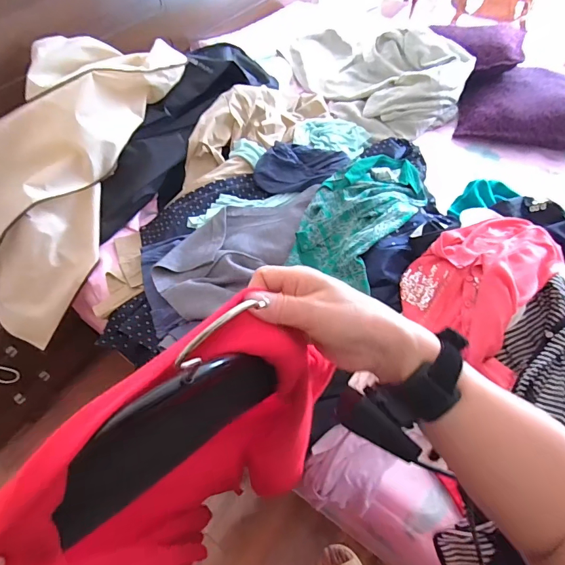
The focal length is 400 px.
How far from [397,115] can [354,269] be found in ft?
2.312

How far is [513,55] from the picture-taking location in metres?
1.276

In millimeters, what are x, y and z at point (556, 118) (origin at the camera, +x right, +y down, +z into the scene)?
(795, -475, 1151)

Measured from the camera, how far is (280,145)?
1130 millimetres

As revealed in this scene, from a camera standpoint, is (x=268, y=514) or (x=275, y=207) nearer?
(x=275, y=207)

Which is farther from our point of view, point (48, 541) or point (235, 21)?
point (235, 21)

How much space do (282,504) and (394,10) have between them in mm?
2391

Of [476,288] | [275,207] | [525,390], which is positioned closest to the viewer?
[525,390]

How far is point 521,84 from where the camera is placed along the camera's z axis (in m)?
1.277

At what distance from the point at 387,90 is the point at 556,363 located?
949 millimetres

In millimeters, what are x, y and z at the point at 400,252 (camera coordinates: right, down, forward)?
(251, -65, 840)

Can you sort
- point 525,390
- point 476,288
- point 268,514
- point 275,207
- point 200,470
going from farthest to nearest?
point 268,514 → point 275,207 → point 200,470 → point 476,288 → point 525,390

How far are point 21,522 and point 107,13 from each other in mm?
1427

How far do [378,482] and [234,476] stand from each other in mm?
350

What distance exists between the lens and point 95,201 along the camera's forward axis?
1.051m

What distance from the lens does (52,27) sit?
3.595 ft

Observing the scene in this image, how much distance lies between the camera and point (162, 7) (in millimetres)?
1329

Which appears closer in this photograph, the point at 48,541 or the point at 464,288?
the point at 48,541

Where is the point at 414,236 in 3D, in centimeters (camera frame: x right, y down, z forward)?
(28.7, -10.1, 86.2)

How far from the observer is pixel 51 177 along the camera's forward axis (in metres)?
0.984

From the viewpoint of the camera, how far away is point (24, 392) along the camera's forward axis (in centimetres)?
119.0

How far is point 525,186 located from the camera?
1175 mm

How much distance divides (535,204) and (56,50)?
1288mm
